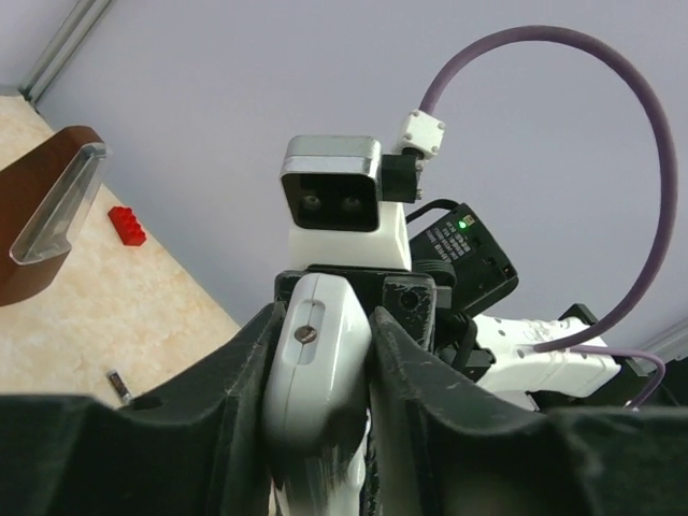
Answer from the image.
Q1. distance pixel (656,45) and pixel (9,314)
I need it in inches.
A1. 34.7

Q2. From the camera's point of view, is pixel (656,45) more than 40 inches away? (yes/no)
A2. No.

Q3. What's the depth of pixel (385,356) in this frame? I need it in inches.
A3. 4.1

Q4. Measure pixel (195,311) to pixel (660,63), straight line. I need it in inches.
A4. 30.3

